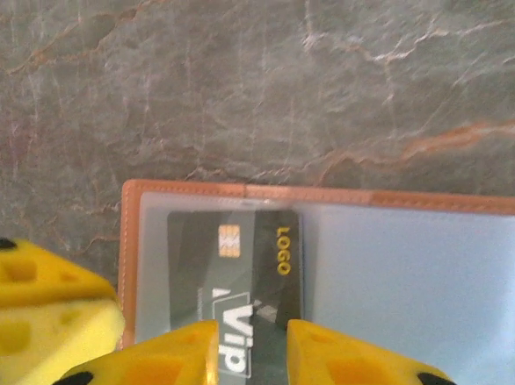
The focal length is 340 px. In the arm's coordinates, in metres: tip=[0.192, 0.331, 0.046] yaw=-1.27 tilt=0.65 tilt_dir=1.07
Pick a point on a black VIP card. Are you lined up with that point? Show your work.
Black VIP card: at (233, 250)
Going straight down, the gripper lands at: (287, 312)
Gap right in the picture ≈ -0.022 m
Gap up in the picture ≈ 0.019 m
Picture right, in the arm's axes = (cos(yaw), sin(yaw)) = (cos(-1.27), sin(-1.27)) = (0.296, -0.955)
Picture up, in the arm's axes = (-sin(yaw), cos(yaw)) = (0.955, 0.296)
Move = gap right × picture right + gap up × picture up = -0.022 × (0.296, -0.955) + 0.019 × (0.955, 0.296) = (0.012, 0.027) m
Target = tip + move = (0.192, 0.331) + (0.012, 0.027) = (0.204, 0.358) m
Distance to move = √(0.012² + 0.027²) = 0.030 m
Lined up (within 0.02 m)? 0.030 ≥ 0.02, so no
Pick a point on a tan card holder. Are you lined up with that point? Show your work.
Tan card holder: at (408, 264)
Going straight down, the gripper lands at: (287, 312)
Gap right in the picture ≈ 0.036 m
Gap up in the picture ≈ 0.018 m
Picture right, in the arm's axes = (cos(yaw), sin(yaw)) = (cos(-1.27), sin(-1.27)) = (0.296, -0.955)
Picture up, in the arm's axes = (-sin(yaw), cos(yaw)) = (0.955, 0.296)
Move = gap right × picture right + gap up × picture up = 0.036 × (0.296, -0.955) + 0.018 × (0.955, 0.296) = (0.028, -0.029) m
Target = tip + move = (0.192, 0.331) + (0.028, -0.029) = (0.220, 0.302) m
Distance to move = √(0.028² + (-0.029)²) = 0.040 m
Lined up (within 0.02 m)? 0.040 ≥ 0.02, so no
